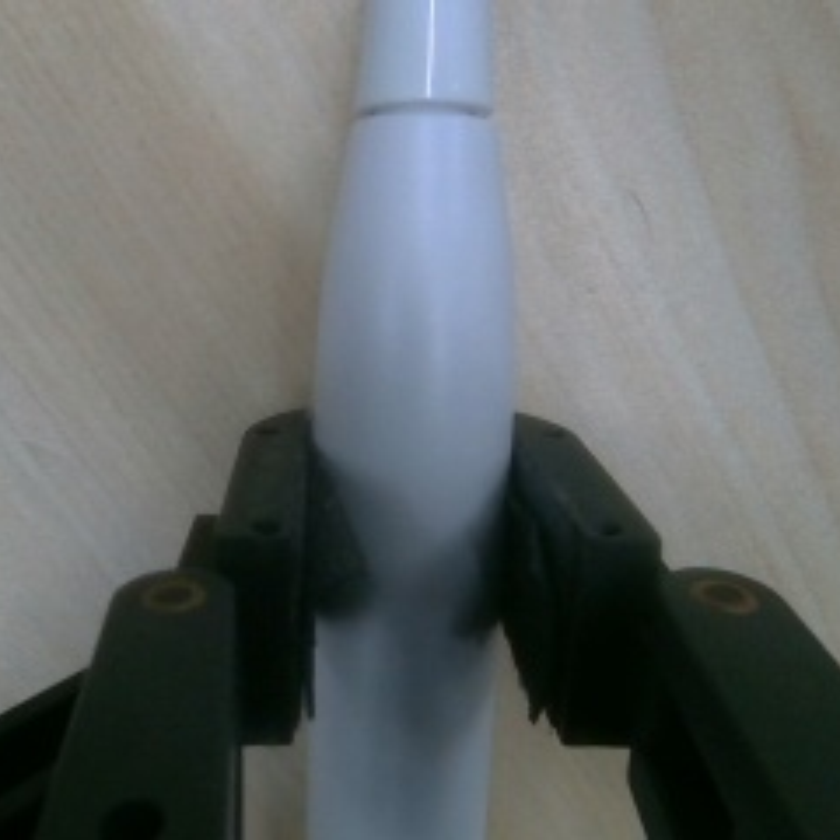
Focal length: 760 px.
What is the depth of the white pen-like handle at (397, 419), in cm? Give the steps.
True span ≈ 2.2 cm
Opposite edges: (316, 419), (509, 421)
Span in pixels = √((509 − 316)² + (421 − 419)²) = 193 px
Depth = focal length × true span / span in pixels = 760 × 2.2 / 193 = 8.7 cm
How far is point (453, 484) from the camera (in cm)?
8.3
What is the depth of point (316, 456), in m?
0.089
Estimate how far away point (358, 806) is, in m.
0.092
